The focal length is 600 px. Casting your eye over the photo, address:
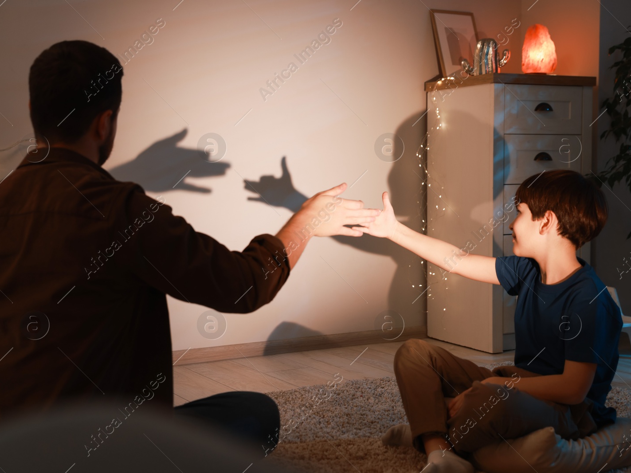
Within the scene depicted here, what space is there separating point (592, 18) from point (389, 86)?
45.7 inches

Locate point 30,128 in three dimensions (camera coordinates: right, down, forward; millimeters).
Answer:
(-1163, -439, 2403)

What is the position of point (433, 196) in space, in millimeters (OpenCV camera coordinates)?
(630, -214, 3206)

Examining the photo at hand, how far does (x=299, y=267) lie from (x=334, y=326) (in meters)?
0.37

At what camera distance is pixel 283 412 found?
2.01 m

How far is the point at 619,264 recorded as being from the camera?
337 cm

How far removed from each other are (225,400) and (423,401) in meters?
0.72

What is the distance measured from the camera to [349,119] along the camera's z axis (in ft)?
10.0

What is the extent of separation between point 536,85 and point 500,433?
2.01 meters

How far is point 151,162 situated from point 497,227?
5.36 ft

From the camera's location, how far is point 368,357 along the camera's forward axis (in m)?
2.89

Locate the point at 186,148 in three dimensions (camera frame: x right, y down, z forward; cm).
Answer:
(-58, -40, 268)

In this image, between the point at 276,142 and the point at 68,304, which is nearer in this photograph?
the point at 68,304

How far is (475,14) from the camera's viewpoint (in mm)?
3418

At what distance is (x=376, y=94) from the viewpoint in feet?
10.3

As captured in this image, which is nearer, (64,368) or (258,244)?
(64,368)

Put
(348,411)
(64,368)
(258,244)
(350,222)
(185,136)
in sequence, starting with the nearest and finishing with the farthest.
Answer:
(64,368) < (258,244) < (350,222) < (348,411) < (185,136)

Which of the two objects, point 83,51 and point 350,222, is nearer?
point 83,51

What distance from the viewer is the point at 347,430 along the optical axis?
1.84m

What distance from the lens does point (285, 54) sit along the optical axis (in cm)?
287

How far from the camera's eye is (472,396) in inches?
56.2

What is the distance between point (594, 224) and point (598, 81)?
6.44 ft

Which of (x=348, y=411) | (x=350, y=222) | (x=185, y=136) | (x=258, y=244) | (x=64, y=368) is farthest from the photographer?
(x=185, y=136)
